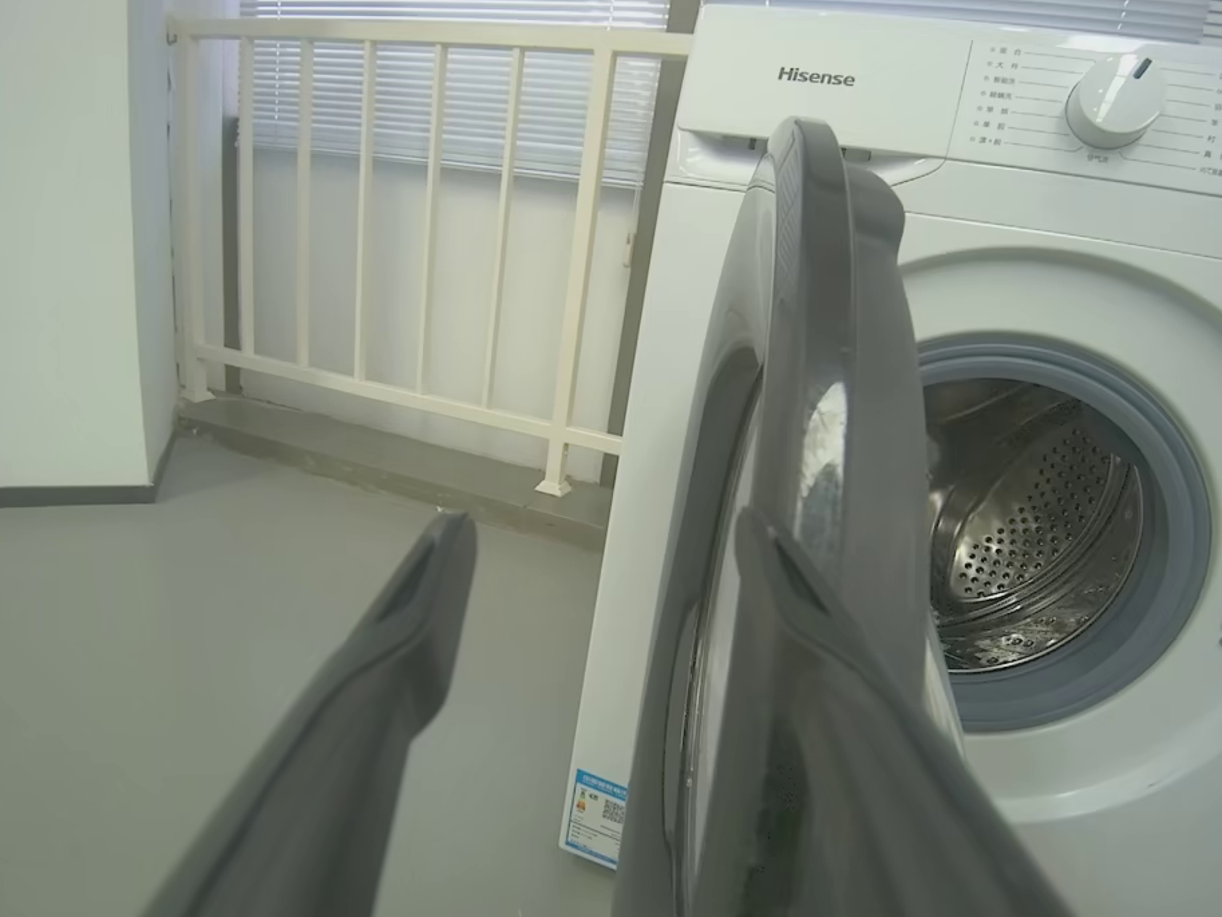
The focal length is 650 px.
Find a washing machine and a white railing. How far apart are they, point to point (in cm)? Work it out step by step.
Washing machine: pixel (1183, 200), depth ≈ 41.4 cm
White railing: pixel (612, 43), depth ≈ 130.4 cm
Difference in the image plane ≈ 78.3 cm
Depth difference = 130.4 - 41.4 = 89.0 cm
Distance = √(difference in the image plane² + depth difference²) = √(78.3² + 89.0²) = 118.5 cm
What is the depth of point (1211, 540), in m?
0.471
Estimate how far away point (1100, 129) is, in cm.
42.3
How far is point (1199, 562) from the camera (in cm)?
47.9
